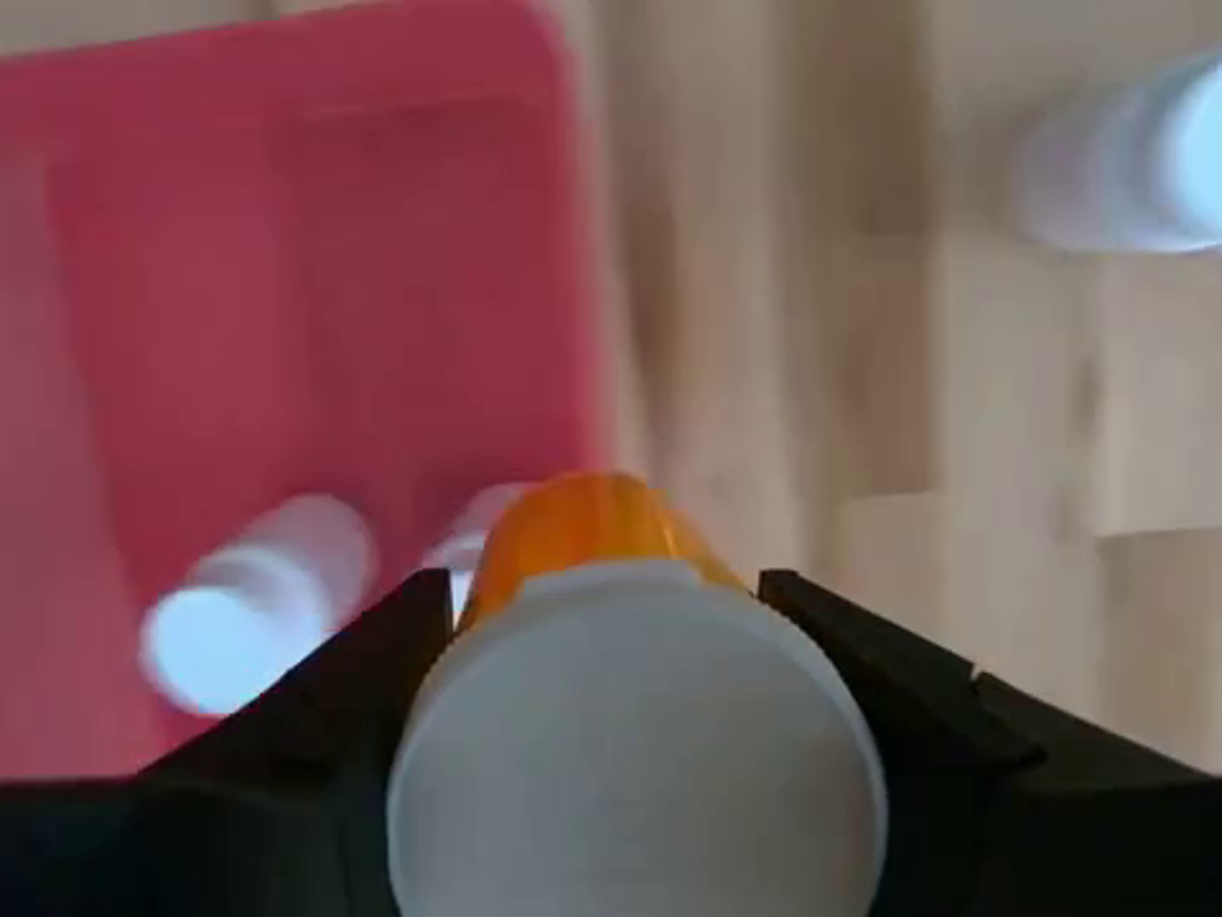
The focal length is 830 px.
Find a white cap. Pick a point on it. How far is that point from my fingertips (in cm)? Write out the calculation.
Where the fingertips would meet: at (617, 599), depth ≈ 10.9 cm
White cap: at (637, 739), depth ≈ 6.9 cm
Forward = object depth - fingertip depth = 6.9 - 10.9 = -4.0 cm
Right of the fingertips ≈ -0.2 cm
Down from the fingertips ≈ 0.5 cm
Straight-line distance = sqrt(forward^2 + right^2 + down^2) = sqrt((-4.0)^2 + (-0.2)^2 + 0.5^2) = 4.0 cm
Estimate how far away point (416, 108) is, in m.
0.237
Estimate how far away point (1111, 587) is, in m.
0.246
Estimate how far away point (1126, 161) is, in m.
0.167
